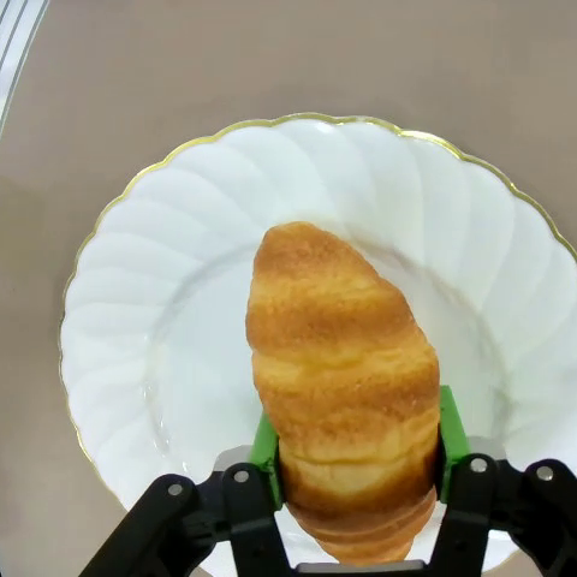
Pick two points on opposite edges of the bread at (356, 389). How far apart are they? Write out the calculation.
True size ≈ 4.9 cm
Endpoints: (262, 404), (439, 377)
Size in pixels = sqrt((439 - 262)^2 + (404 - 377)^2) = 179 px
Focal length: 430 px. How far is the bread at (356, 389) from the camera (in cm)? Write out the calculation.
Depth = focal length * true size / size in pixels = 430 * 4.9 / 179 = 11.8 cm
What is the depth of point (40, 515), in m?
0.224
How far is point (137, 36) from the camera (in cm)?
13.3
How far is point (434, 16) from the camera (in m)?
0.121
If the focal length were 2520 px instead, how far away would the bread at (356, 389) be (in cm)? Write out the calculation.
Depth = focal length * true size / size in pixels = 2520 * 4.9 / 179 = 69.0 cm
